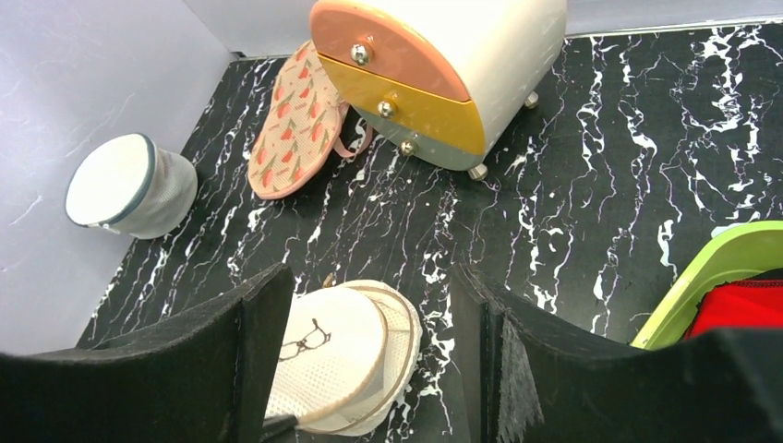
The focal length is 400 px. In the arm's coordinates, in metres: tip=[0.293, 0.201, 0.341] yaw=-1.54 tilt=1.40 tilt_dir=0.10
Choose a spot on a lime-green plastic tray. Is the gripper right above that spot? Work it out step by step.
Lime-green plastic tray: at (740, 254)
Where the gripper would land: (498, 383)
Offset right in the picture ~ 0.223 m
Offset up in the picture ~ 0.080 m
Picture right, in the arm's axes = (cos(yaw), sin(yaw)) = (cos(-1.54), sin(-1.54)) = (0.031, -1.000)
Picture up, in the arm's axes = (-sin(yaw), cos(yaw)) = (1.000, 0.031)
Move = offset right * picture right + offset up * picture up = 0.223 * (0.031, -1.000) + 0.080 * (1.000, 0.031) = (0.087, -0.221) m
New position = tip + move = (0.293, 0.201) + (0.087, -0.221) = (0.380, -0.020) m
Length of the move = sqrt(0.087**2 + (-0.221)**2) = 0.238 m
Lined up (within 0.02 m)? 0.238 >= 0.02, so no
